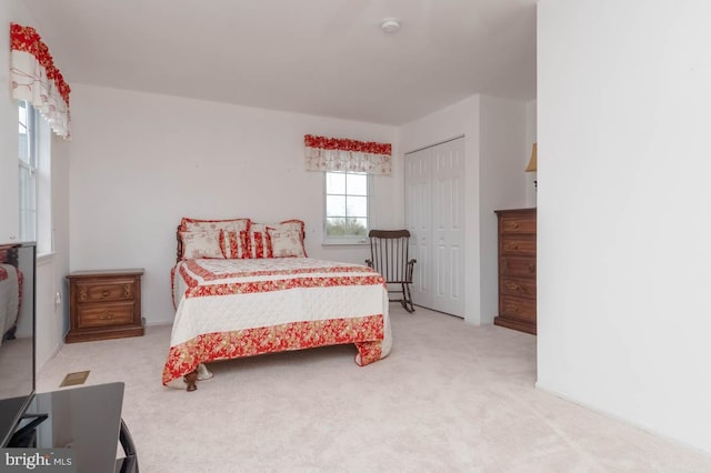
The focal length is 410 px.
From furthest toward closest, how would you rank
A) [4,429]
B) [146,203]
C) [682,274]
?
[146,203] → [682,274] → [4,429]

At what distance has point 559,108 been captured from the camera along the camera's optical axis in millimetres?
2400

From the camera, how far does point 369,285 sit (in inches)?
122

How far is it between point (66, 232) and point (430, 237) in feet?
12.5

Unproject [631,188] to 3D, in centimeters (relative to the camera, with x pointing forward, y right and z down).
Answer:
(204, 138, -24)

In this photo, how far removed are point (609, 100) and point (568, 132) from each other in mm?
260

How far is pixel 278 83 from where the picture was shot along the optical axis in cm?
393

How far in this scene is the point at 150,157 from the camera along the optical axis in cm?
425

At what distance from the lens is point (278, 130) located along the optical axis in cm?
486

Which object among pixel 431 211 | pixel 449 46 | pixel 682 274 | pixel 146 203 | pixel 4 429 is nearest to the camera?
pixel 4 429

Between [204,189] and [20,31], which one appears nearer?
[20,31]

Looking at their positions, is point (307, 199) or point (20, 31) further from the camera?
point (307, 199)

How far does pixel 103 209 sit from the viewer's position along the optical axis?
4074 millimetres

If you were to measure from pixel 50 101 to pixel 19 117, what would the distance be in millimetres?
208

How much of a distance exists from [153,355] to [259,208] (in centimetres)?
204

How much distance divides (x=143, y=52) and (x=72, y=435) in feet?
10.1

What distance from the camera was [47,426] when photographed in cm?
113

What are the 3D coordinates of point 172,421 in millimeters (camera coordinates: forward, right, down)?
(2092, -932, 944)

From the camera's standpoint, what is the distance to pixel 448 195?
4.73 metres

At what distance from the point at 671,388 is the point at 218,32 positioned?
3.42 m

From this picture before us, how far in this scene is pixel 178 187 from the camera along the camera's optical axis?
14.3 ft

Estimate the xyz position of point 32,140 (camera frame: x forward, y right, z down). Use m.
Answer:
(3.09, -2.43, -0.72)
